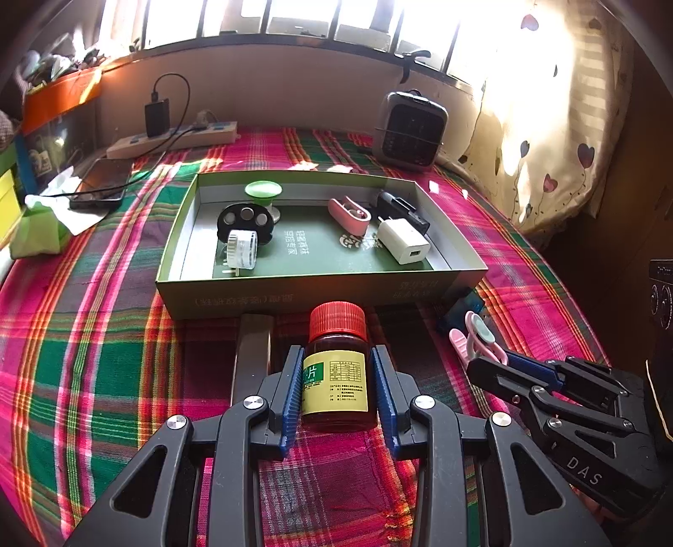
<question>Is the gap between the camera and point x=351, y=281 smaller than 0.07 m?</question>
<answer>No</answer>
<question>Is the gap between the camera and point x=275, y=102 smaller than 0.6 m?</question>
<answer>Yes</answer>
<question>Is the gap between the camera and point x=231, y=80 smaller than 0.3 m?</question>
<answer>No</answer>
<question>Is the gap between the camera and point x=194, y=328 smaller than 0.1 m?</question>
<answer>No</answer>
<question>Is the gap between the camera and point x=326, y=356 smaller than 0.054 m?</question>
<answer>No</answer>
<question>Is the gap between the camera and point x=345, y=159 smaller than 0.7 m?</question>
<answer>Yes</answer>
